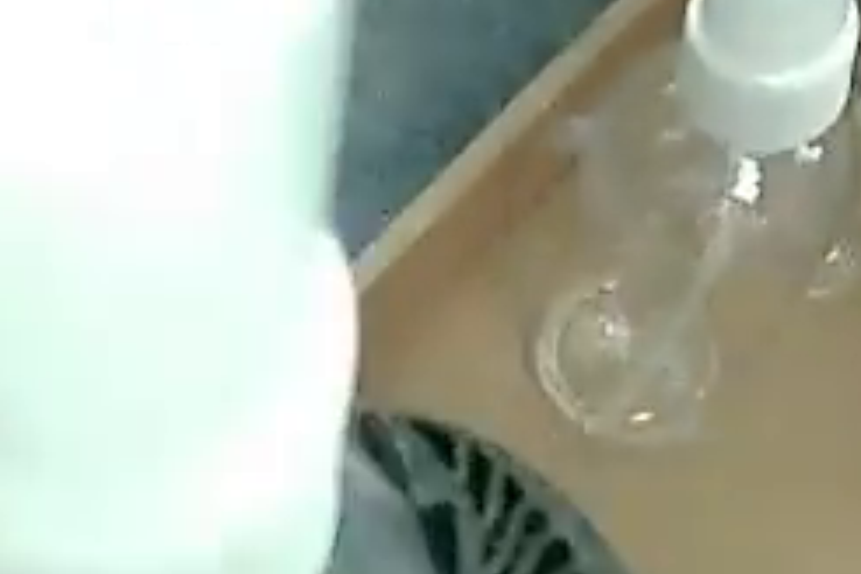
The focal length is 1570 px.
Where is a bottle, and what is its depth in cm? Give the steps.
Pixel: (719, 180)
Edges: (617, 90), (846, 225)
Span in pixels = sqrt((846 - 617)**2 + (225 - 90)**2) = 266 px
Actual span ~ 3.9 cm
Depth = focal length * actual span / span in pixels = 1570 * 3.9 / 266 = 23.0 cm
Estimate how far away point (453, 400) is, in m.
0.311
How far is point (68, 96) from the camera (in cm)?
6.5
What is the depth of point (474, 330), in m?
0.318
